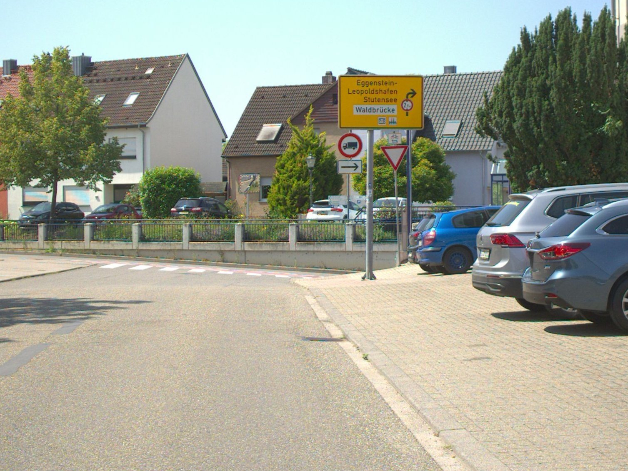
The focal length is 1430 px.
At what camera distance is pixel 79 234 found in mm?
67094

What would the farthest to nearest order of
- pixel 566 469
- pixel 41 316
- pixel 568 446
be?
1. pixel 41 316
2. pixel 568 446
3. pixel 566 469

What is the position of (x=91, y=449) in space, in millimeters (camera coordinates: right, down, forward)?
(-1400, 1337, 9011)

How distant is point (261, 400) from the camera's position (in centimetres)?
1136

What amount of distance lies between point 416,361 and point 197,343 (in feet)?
9.90

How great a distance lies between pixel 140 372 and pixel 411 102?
820 inches

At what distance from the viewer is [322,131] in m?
79.1

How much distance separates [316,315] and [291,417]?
10.2 m

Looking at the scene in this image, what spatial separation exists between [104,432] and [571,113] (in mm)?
19937

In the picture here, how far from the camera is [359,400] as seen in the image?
11420 millimetres

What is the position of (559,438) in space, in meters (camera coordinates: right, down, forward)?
(1.59, 1.31, 9.28)

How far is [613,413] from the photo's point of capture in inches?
402

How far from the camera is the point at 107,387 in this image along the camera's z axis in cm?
1216

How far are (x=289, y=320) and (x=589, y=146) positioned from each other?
1107cm

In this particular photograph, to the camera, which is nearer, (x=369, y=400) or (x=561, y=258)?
(x=369, y=400)

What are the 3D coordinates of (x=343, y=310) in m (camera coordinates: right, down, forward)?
(0.44, 1.10, 21.13)

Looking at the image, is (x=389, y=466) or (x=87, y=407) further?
(x=87, y=407)

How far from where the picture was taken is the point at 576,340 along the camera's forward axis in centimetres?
1549

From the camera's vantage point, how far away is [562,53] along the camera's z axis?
29.0 metres

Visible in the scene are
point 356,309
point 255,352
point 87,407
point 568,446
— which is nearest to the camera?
point 568,446

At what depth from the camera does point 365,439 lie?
31.1ft

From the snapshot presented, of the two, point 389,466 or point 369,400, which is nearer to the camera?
point 389,466

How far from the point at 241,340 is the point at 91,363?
9.90 ft
